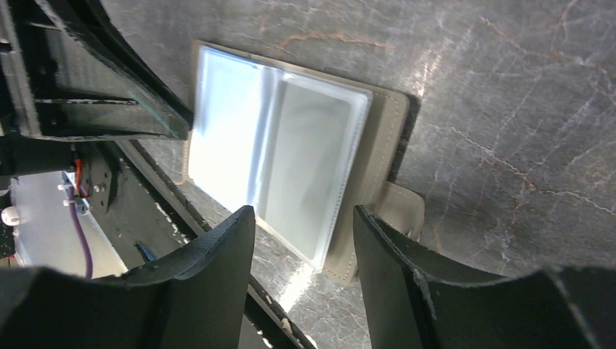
The spot at [284, 143] has a depth from the camera of 17.2 centimetres.
The direct distance between the spot at [327, 320] and the spot at [75, 123] works out to 19.5 centimetres.
From the spot at [284, 143] to the spot at [361, 56] it is 6.0 centimetres.
The 3D distance between the spot at [51, 19] and the spot at [455, 80] comes to 19.4 centimetres.
From the camera's viewpoint, the closer of the spot at [470, 72] and the spot at [75, 123] is the spot at [470, 72].
The distance from the camera to the spot at [51, 19] is 15.5 centimetres.
The spot at [361, 56] is at a depth of 14.9 centimetres.
